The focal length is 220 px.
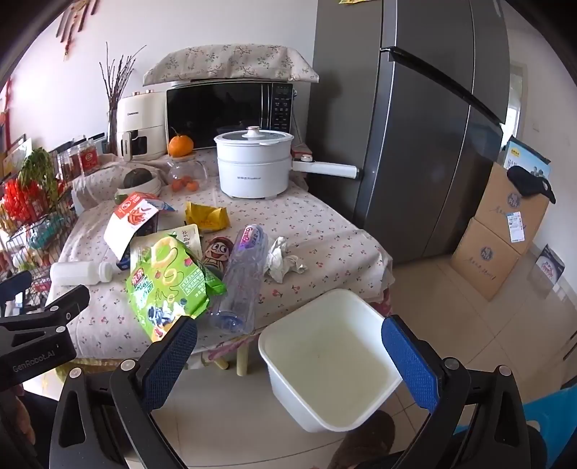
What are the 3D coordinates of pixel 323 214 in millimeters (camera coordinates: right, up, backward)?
(90, 105, -581)

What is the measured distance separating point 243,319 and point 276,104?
71.9 centimetres

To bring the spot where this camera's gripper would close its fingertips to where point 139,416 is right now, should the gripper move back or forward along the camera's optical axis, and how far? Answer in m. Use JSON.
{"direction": "back", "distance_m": 0.089}

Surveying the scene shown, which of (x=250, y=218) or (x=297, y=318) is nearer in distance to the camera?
(x=297, y=318)

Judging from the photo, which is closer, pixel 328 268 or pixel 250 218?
pixel 328 268

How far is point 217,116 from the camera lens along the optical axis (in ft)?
2.054

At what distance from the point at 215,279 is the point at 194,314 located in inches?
2.17

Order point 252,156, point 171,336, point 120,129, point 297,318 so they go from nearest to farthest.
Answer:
point 171,336, point 297,318, point 252,156, point 120,129

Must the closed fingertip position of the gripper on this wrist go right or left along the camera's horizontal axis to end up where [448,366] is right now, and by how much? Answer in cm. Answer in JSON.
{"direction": "right", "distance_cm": 5.8}

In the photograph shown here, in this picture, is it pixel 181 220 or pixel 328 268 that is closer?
pixel 328 268

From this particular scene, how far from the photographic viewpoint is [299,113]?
950mm

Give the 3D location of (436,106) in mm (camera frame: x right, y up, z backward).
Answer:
(460, 464, -469)

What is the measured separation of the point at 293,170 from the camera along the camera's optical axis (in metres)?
0.636

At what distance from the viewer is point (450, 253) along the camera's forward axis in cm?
102.6

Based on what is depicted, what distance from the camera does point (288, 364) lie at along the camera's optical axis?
19.30 inches

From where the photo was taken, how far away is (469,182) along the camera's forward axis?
0.719 metres

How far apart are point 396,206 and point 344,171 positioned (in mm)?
215

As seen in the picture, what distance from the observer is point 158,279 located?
0.968ft

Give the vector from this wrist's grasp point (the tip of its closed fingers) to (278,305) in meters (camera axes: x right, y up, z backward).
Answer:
(-0.021, -0.051, -0.243)

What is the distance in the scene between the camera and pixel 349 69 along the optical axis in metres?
0.547

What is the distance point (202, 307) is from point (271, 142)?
42.7 centimetres

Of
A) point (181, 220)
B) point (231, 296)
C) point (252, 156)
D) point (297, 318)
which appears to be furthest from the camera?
point (252, 156)

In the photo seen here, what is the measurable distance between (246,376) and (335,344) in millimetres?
252

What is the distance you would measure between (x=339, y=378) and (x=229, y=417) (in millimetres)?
291

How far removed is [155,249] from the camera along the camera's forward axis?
329mm

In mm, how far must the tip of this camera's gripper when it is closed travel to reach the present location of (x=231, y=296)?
169

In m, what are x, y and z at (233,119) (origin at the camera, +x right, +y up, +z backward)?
(-0.195, 0.464, -0.651)
